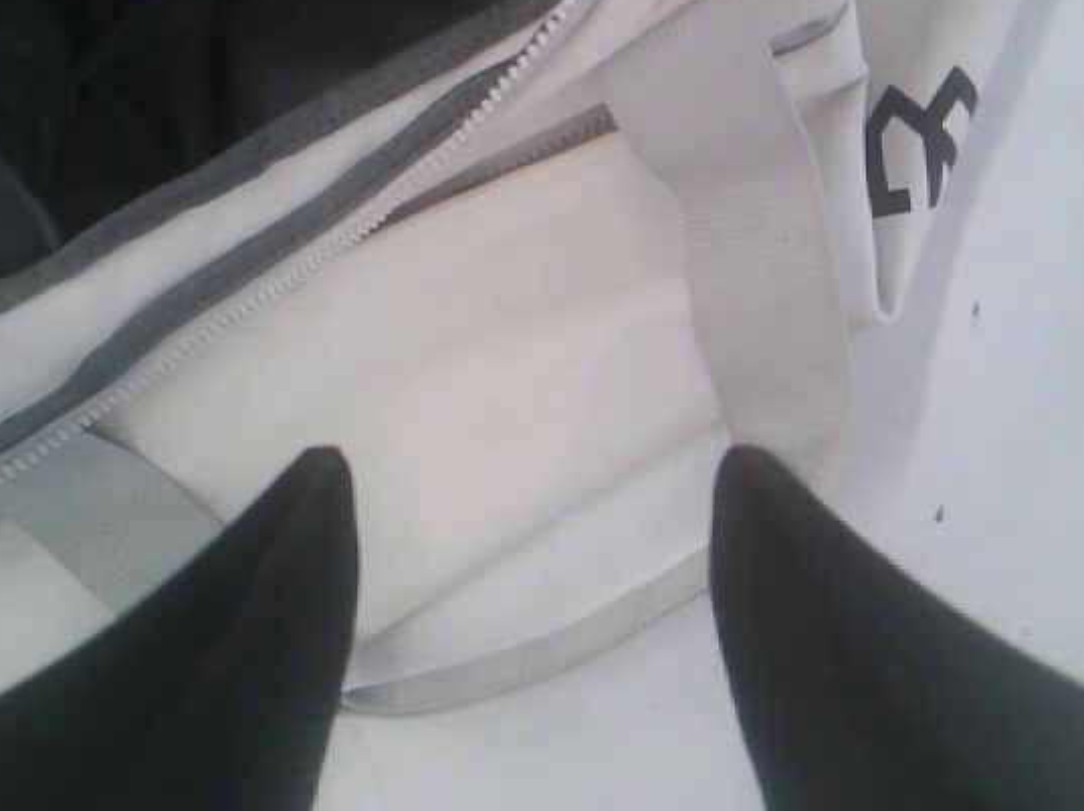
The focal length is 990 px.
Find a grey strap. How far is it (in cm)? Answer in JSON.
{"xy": [739, 228], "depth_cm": 24.5}
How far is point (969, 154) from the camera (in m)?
0.29
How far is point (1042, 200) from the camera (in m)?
0.28
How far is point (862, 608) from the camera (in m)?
0.08
